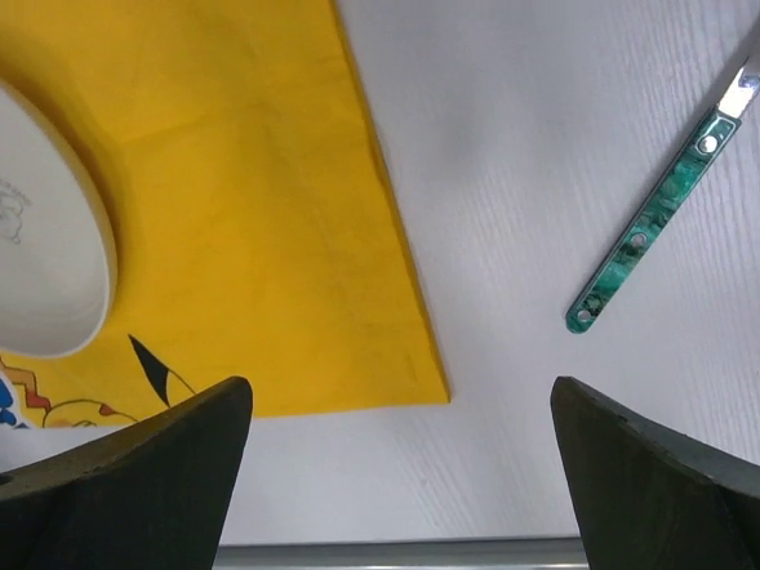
### If I nudge the green patterned handle horizontally to increase its separation from the gripper, does it move left or right?
Right.

### A stop to keep the green patterned handle from being shoved away by the gripper should go on which side of the green patterned handle, left or right, in the camera's view?
Right.

### Would turning the camera right swing it away from or toward the white bowl seen at column 58, row 265?
Away from.

